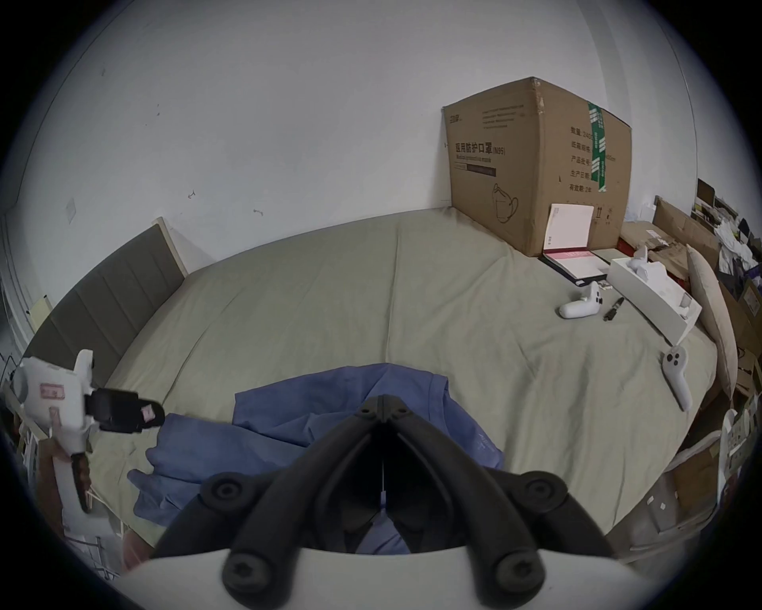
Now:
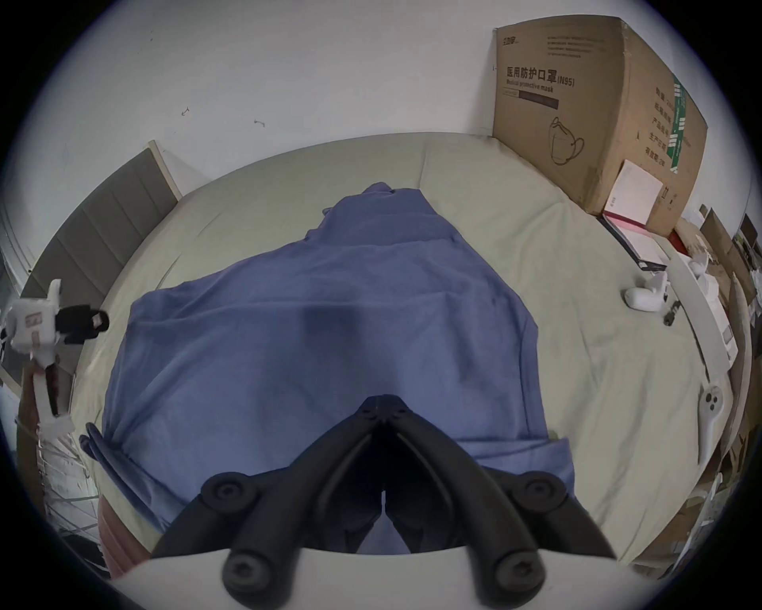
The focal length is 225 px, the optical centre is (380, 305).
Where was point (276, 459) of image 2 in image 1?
hidden
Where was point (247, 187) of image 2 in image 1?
[256, 271]
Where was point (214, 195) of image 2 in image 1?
[224, 277]
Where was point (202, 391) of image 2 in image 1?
[256, 420]
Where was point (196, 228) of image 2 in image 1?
[216, 305]
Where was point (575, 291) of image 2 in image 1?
[512, 319]
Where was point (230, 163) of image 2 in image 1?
[232, 246]
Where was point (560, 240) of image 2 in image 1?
[502, 286]
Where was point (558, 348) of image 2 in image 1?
[500, 358]
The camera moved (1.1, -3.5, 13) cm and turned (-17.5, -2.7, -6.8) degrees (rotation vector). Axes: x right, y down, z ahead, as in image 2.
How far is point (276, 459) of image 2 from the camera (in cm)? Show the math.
Match in image 1: hidden, so can't triangulate
Depth: about 14.6 cm
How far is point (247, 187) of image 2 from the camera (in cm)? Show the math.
Match in image 1: (256, 271)
Lens distortion: too large to triangulate
Depth: about 52.3 cm
